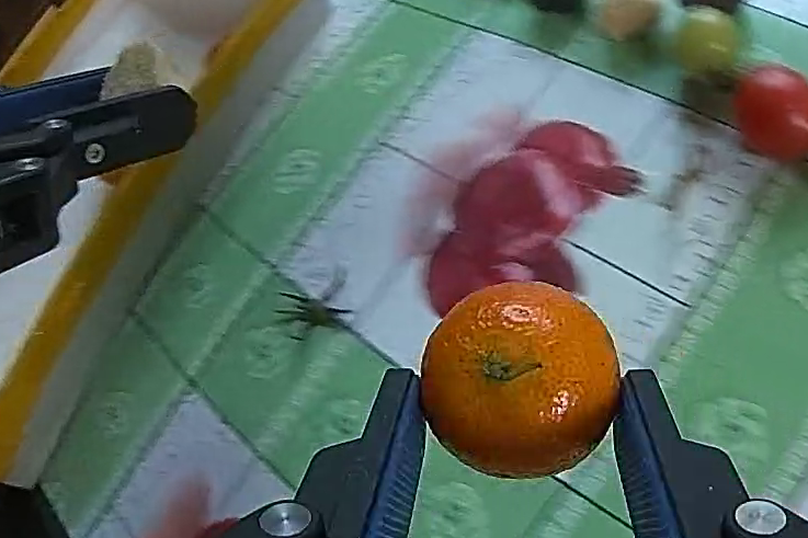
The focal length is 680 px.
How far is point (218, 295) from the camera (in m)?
0.265
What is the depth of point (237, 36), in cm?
27.7
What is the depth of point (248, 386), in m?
0.241
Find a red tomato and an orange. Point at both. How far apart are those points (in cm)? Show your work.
Red tomato: pixel (777, 106), depth ~ 20.9 cm
Orange: pixel (522, 388), depth ~ 10.7 cm
Offset across the image ~ 10.8 cm
Depth offset = 20.9 - 10.7 = 10.2 cm
Straight-line distance = sqrt(offset across the image**2 + depth offset**2) = sqrt(10.8**2 + 10.2**2) = 14.9 cm
